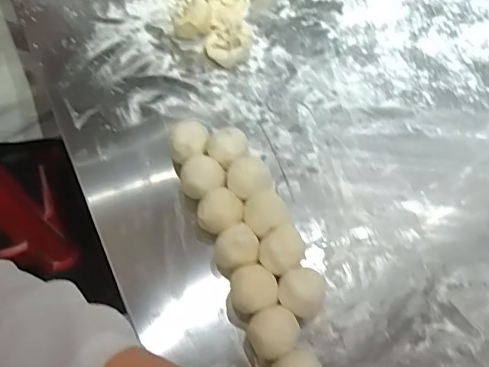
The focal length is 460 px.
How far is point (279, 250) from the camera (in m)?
0.417
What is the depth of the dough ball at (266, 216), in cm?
45.9
